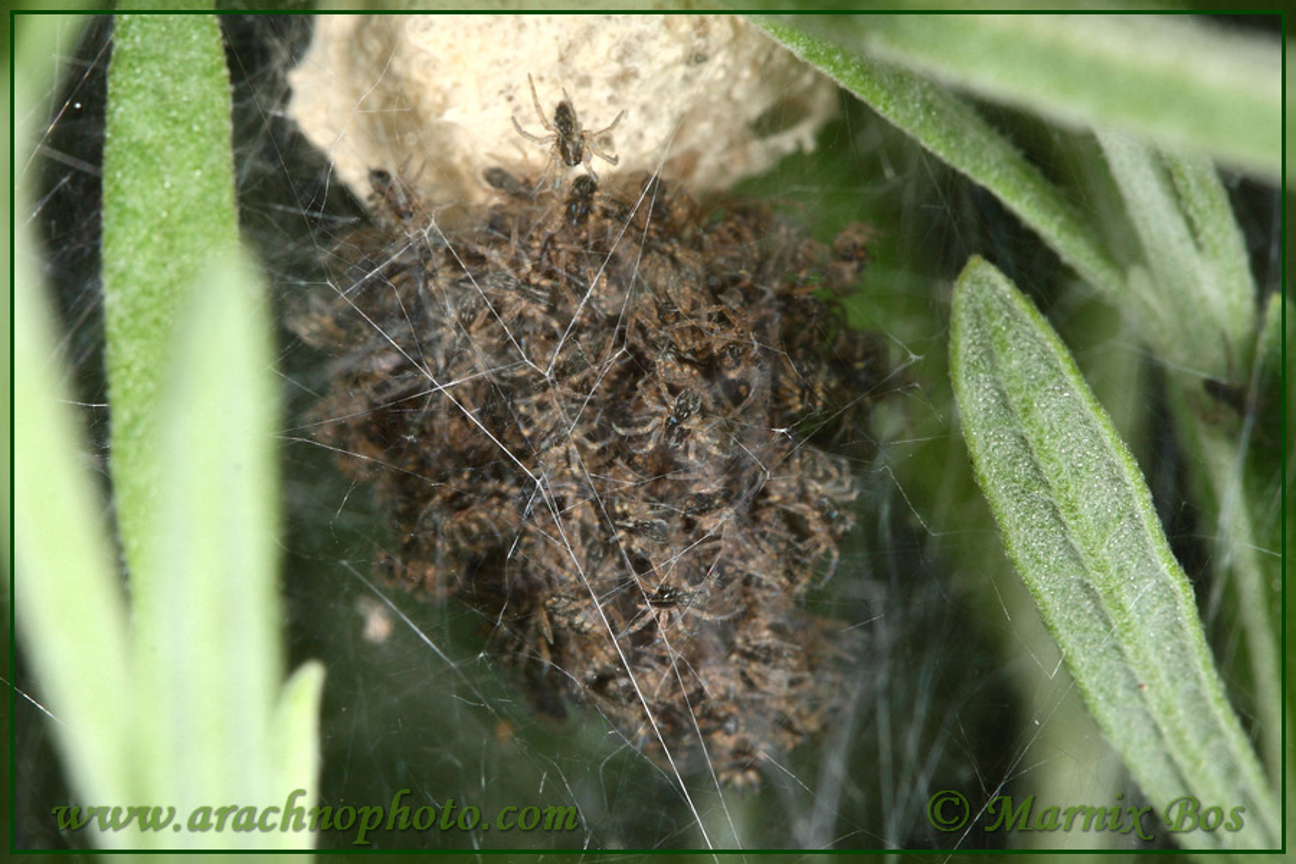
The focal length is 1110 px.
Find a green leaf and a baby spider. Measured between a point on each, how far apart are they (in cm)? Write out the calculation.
Green leaf: at (65, 562), depth ≈ 1.9 cm
Baby spider: at (568, 134), depth ≈ 1.9 cm
Gap in the image plane ≈ 1.1 cm
Depth gap = 1.9 − 1.9 = 0.0 cm
Distance = √(gap in the image plane² + depth gap²) = √(1.1² + 0.0²) = 1.1 cm
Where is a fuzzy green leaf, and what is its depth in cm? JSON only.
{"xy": [1098, 556], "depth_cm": 1.8}
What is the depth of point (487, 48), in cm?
1.9
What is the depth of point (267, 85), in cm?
1.9
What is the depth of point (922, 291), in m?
0.020
